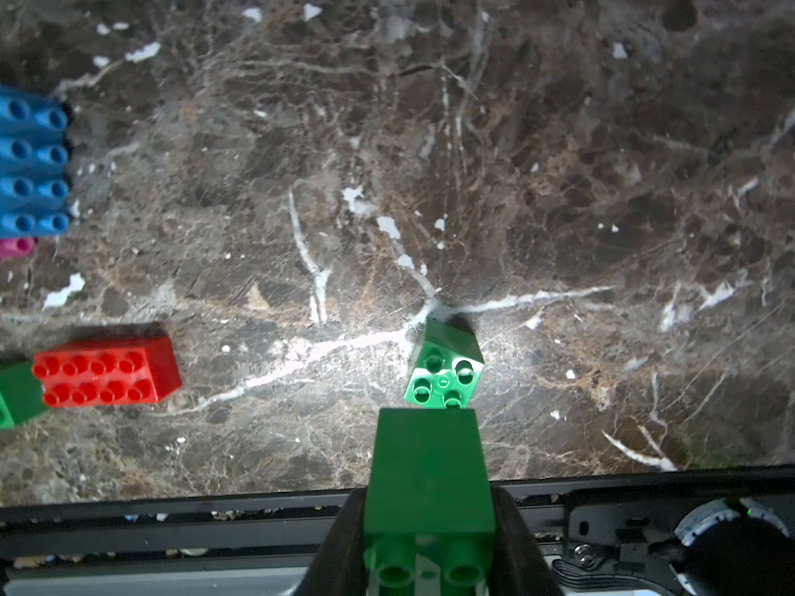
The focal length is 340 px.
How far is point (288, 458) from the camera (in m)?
0.22
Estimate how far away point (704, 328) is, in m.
0.20
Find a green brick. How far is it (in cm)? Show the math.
Location: (446, 356)
Opposite edges: (412, 356), (478, 381)
Apparent size = √((478 - 412)² + (381 - 356)²) = 71 px
Real size ≈ 3.4 cm
Depth = focal length × real size / apparent size = 340 × 3.4 / 71 = 16.3 cm
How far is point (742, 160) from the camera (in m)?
0.17
